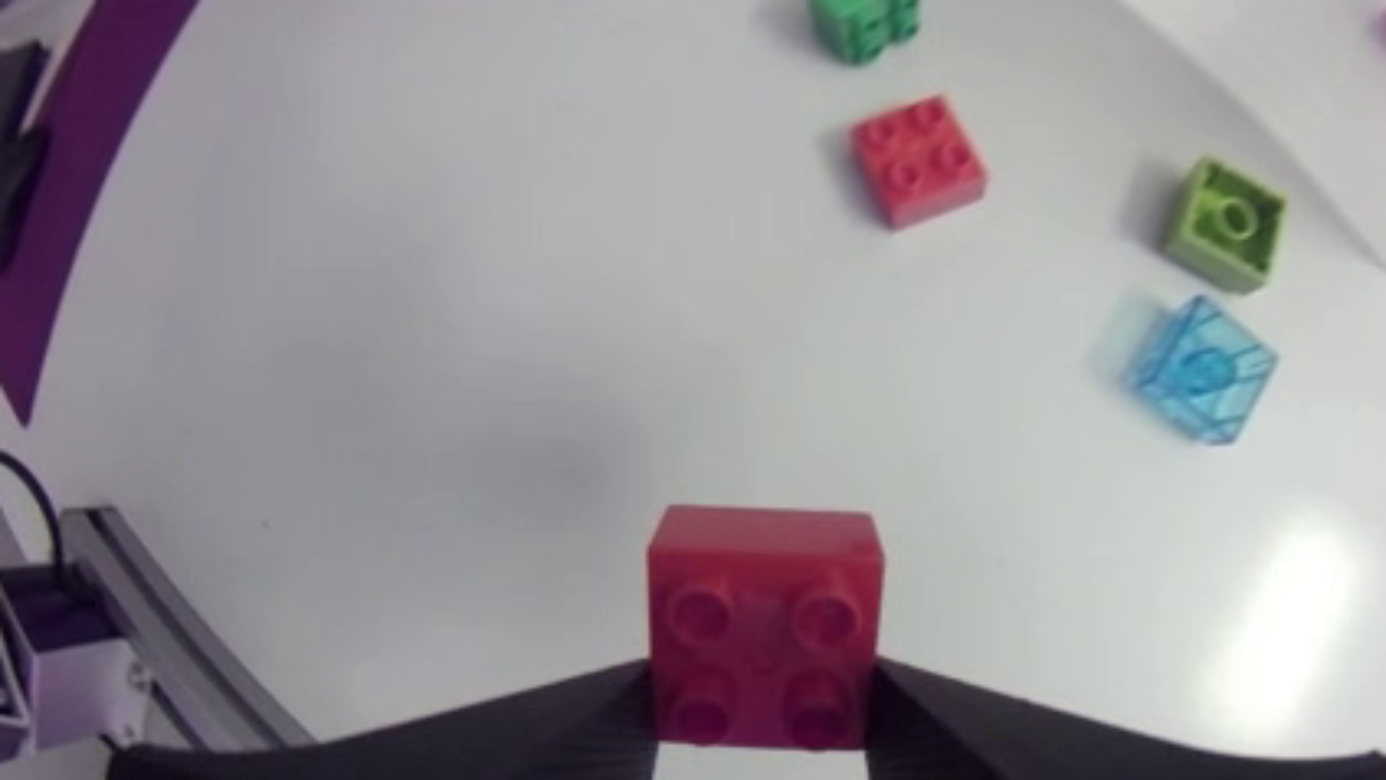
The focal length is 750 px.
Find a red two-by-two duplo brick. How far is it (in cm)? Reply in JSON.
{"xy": [771, 598], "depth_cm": 9.5}
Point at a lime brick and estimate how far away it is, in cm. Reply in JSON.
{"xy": [1230, 221], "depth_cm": 18.8}
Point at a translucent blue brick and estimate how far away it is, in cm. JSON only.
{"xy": [1197, 368], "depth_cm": 18.6}
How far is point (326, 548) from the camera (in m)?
0.26
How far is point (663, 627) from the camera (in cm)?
9.7
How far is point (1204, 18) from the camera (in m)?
0.20
